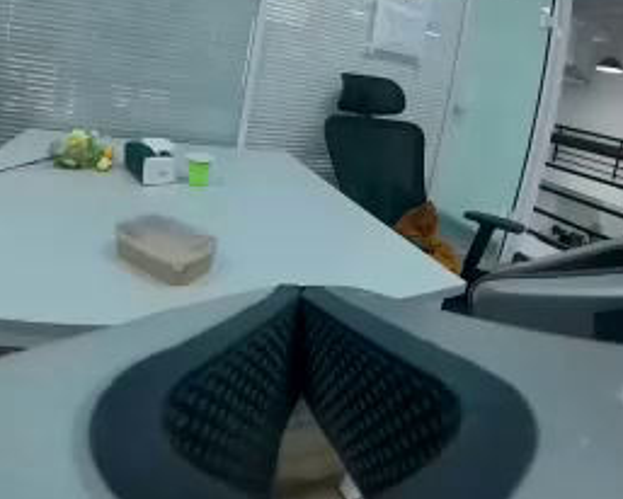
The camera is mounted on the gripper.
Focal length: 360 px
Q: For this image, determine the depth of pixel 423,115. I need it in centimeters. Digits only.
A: 175.9
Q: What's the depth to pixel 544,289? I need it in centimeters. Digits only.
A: 13.9
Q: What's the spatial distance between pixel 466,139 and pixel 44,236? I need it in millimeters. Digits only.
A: 2131
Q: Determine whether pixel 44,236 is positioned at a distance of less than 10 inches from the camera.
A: No.
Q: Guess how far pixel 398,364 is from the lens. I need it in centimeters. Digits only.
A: 8.0
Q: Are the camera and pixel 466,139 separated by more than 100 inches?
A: No.
